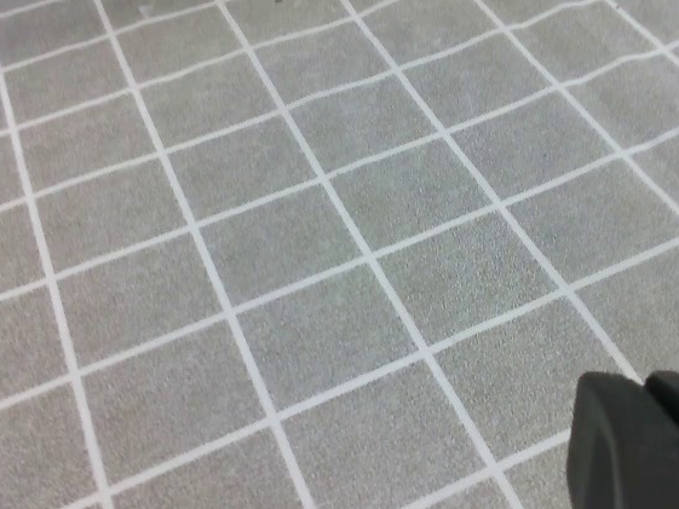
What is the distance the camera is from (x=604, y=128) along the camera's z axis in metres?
0.262

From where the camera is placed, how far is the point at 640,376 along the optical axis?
204mm

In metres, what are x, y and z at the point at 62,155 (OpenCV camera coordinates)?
(-0.103, -0.037, 0.277)

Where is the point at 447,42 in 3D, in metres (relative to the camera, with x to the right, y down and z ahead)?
(0.043, -0.085, 0.298)

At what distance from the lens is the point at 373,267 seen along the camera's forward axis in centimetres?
23.5

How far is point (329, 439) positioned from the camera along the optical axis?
0.661ft

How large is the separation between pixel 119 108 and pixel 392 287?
13.6 cm

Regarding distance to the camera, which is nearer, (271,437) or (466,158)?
(271,437)

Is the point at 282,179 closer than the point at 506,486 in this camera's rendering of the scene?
No

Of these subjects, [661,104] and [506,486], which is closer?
[506,486]

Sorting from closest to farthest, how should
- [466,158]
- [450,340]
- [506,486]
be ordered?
[506,486] < [450,340] < [466,158]

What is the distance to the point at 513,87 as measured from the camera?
0.915 feet

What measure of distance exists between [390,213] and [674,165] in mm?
97

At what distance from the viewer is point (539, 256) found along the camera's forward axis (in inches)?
9.12

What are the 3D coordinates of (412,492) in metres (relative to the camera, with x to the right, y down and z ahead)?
(0.019, 0.063, 0.191)

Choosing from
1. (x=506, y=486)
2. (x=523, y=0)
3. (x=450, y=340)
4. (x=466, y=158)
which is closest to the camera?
(x=506, y=486)

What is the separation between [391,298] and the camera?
22.7cm

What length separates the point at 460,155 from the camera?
0.261 meters

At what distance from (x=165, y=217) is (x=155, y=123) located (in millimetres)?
47

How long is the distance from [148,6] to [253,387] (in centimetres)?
19.6

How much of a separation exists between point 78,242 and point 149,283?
0.108ft

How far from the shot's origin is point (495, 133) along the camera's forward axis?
266mm

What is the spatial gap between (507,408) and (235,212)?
4.45 inches
